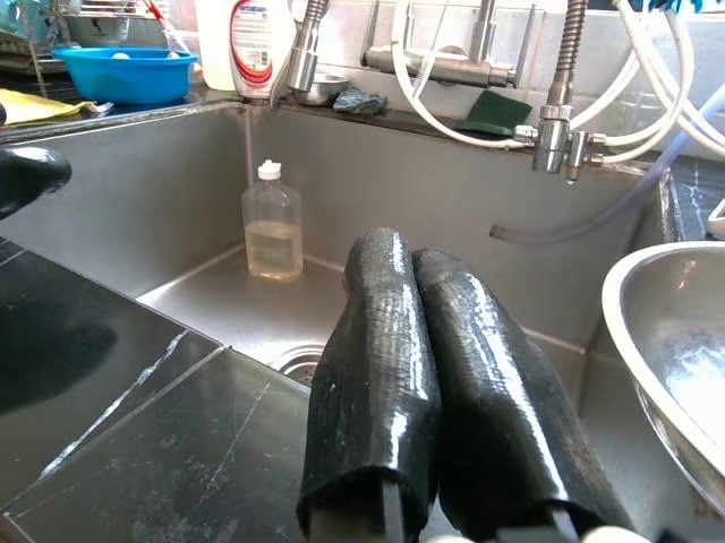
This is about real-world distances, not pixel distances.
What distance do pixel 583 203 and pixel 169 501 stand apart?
465 millimetres

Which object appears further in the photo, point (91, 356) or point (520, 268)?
point (520, 268)

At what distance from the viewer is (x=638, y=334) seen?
162 millimetres

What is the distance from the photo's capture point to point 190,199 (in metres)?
0.608

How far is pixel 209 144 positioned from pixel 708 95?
0.554 metres

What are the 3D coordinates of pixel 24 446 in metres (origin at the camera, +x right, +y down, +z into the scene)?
(-0.094, 0.051, 0.126)

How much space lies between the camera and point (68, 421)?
0.133 metres

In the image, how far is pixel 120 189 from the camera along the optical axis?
0.515 meters

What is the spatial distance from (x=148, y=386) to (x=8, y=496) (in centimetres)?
4.3

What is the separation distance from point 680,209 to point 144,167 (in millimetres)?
532

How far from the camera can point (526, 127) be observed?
0.367 metres

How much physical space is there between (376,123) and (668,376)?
1.497ft

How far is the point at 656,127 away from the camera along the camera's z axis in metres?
0.345

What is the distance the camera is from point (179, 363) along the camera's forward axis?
0.513 ft

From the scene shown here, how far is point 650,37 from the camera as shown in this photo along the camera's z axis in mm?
413

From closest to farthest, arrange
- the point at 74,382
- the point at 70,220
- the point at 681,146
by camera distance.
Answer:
the point at 74,382, the point at 681,146, the point at 70,220

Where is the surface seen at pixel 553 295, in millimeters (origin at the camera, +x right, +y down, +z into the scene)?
(221, 38, 522)

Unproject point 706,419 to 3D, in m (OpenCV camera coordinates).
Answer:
(0.111, 0.050, 0.145)

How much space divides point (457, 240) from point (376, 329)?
514mm

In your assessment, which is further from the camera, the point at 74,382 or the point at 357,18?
the point at 357,18

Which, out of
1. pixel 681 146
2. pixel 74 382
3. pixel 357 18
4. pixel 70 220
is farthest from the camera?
pixel 357 18

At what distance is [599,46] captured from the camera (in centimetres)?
46.3

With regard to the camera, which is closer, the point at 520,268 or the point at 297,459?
the point at 297,459
